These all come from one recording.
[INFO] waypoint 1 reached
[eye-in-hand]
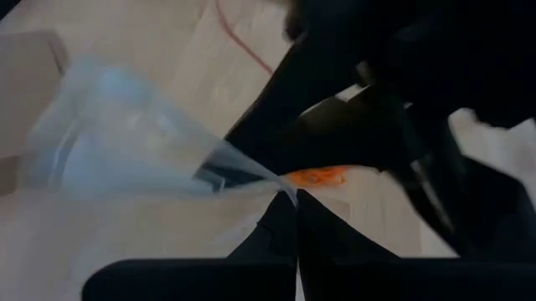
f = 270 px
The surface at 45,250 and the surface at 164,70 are 192 mm apart.
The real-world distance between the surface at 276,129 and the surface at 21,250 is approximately 217 mm.
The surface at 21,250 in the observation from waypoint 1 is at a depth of 192 mm.
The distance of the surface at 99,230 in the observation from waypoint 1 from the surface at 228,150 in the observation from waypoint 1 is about 170 mm.
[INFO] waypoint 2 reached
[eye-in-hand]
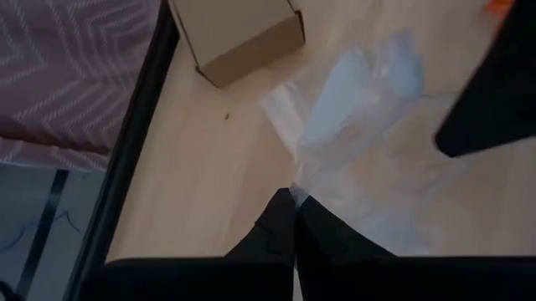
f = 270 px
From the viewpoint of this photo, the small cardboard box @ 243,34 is 234 mm away.
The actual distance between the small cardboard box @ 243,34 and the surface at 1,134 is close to 768 mm.
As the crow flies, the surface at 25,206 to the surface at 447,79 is 1681 mm.
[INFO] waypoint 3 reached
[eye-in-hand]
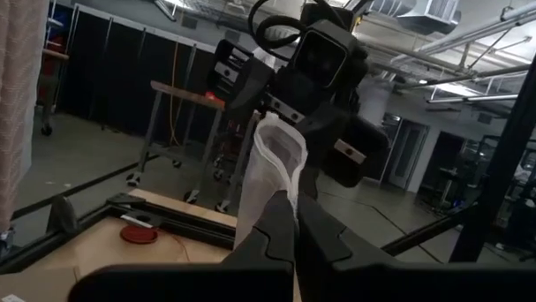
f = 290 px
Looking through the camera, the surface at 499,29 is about 3284 mm away.
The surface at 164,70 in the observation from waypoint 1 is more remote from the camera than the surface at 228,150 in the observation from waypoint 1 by 185 mm.
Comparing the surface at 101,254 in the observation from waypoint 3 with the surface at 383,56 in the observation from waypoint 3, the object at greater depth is the surface at 383,56 in the observation from waypoint 3.
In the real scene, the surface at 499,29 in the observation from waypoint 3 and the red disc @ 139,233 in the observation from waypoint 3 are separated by 4299 mm, point to point.
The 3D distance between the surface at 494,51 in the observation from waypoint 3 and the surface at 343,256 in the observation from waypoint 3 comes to 5044 mm.
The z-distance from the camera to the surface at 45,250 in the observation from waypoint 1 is 195 mm.
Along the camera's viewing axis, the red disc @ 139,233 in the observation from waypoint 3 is 494 mm out.
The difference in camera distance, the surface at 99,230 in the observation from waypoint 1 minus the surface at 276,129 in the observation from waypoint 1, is 113 mm.
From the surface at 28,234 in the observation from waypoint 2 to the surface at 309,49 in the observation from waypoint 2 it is 1562 mm.
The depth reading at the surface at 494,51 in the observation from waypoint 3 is 3845 mm.
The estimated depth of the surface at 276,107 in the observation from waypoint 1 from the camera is 93 mm.
